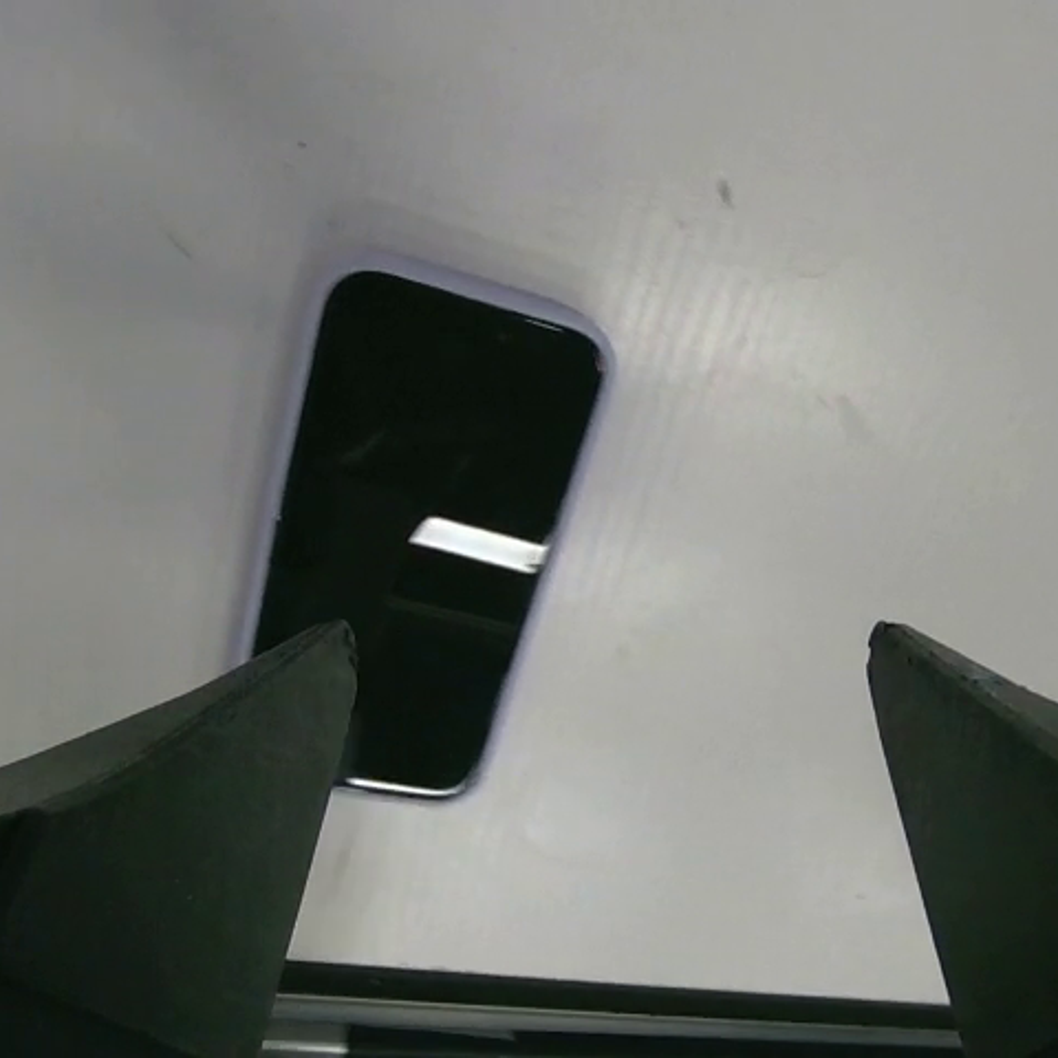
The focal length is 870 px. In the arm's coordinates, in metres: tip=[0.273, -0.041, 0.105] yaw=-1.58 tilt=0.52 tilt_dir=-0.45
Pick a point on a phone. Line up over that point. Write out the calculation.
Phone: pixel (450, 391)
Spot straight below the gripper: (532, 468)
Offset right in the image ≈ -0.020 m
Offset up in the image ≈ 0.023 m
Image right, in the arm's axes = (cos(yaw), sin(yaw)) = (cos(-1.58), sin(-1.58)) = (-0.009, -1.000)
Image up, in the arm's axes = (-sin(yaw), cos(yaw)) = (1.000, -0.009)
Move = offset right × image right + offset up × image up = -0.020 × (-0.009, -1.000) + 0.023 × (1.000, -0.009) = (0.023, 0.020) m
New position = tip + move = (0.273, -0.041) + (0.023, 0.020) = (0.296, -0.021) m
Length of the move = √(0.023² + 0.020²) = 0.030 m
Lined up already (within 0.02 m)? 0.030 ≥ 0.02, so no
